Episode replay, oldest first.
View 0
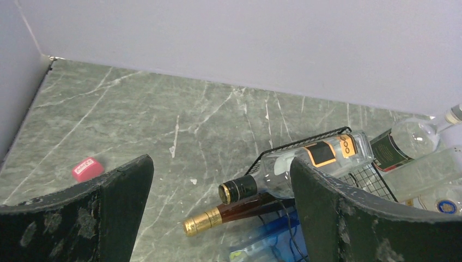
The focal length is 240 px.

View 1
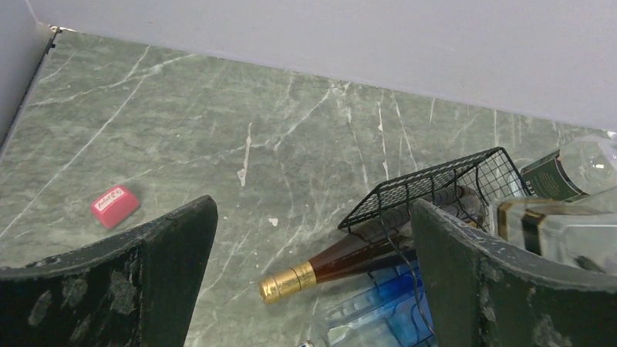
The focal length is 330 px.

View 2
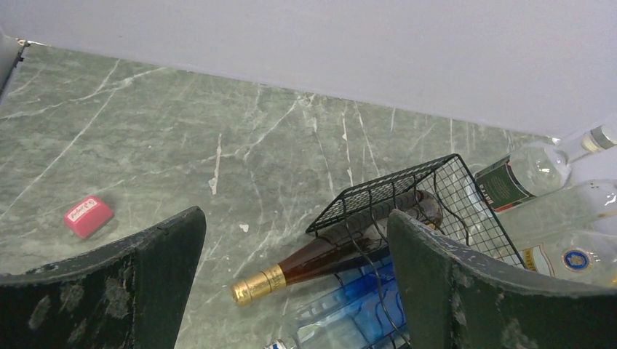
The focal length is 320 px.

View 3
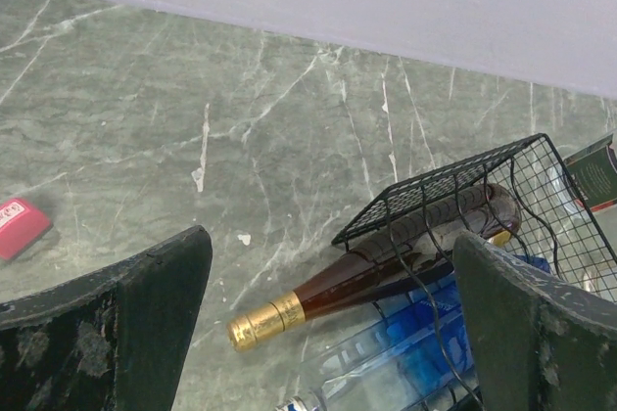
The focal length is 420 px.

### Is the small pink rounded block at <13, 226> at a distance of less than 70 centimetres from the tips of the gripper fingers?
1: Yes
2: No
1

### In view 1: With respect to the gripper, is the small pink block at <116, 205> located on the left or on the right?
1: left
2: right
1

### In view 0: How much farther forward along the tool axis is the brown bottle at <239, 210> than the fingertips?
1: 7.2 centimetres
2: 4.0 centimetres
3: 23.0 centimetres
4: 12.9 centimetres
1

